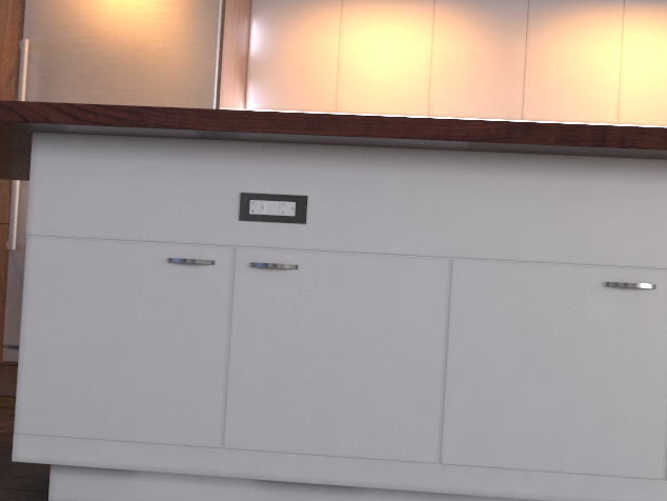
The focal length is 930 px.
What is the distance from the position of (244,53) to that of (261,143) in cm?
280

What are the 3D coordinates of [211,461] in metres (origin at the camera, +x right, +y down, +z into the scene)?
(-0.29, 0.50, 2.21)

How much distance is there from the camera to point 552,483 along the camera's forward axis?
2122mm

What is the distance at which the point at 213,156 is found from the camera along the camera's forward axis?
2.26 meters

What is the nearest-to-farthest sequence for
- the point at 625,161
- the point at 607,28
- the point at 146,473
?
1. the point at 625,161
2. the point at 146,473
3. the point at 607,28

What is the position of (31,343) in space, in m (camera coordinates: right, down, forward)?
(-0.73, 0.23, 2.28)

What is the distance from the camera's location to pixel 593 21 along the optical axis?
4817 mm

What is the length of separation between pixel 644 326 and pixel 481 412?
0.42 metres

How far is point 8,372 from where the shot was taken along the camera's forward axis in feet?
14.9

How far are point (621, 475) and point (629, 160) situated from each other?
28.6 inches

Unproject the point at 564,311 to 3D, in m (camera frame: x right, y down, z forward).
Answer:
(0.54, 0.14, 2.14)

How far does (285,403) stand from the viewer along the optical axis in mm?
2199

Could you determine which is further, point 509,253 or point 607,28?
point 607,28

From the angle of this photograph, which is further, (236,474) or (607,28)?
(607,28)

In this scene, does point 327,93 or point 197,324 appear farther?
point 327,93

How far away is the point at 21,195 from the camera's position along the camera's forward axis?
4478mm

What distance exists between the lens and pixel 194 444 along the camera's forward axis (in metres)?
2.22

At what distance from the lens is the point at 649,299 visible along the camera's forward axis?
212cm

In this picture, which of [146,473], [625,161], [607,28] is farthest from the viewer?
[607,28]

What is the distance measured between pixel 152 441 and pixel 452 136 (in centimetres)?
101

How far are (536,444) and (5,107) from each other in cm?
146

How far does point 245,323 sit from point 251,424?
0.24 m

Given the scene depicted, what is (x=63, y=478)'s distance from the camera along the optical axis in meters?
2.31
